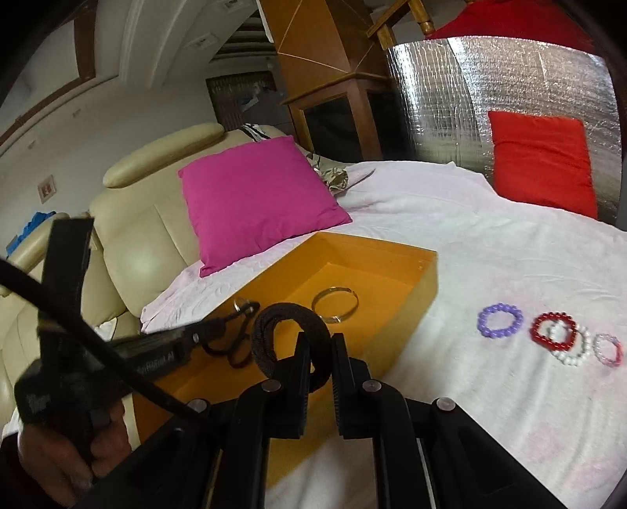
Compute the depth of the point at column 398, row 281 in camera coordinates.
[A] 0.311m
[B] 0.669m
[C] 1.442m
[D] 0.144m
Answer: A
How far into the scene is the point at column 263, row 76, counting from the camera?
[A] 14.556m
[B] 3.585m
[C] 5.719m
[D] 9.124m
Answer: B
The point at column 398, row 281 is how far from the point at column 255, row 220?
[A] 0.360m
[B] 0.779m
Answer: A
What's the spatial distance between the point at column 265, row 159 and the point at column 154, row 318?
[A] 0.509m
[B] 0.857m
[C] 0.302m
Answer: A
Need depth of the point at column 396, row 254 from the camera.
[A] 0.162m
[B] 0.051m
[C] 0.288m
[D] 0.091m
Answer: C
